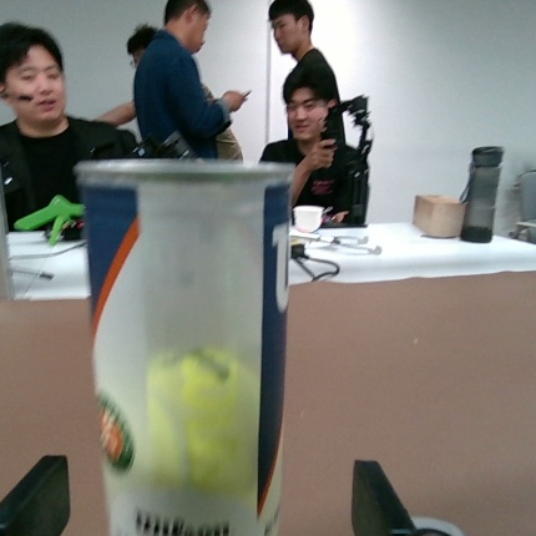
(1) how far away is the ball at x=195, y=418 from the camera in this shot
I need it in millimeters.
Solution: around 160mm
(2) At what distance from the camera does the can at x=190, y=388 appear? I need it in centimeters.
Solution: around 16cm
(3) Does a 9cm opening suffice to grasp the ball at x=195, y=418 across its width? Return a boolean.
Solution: true
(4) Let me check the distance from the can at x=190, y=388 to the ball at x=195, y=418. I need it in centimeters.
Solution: around 1cm
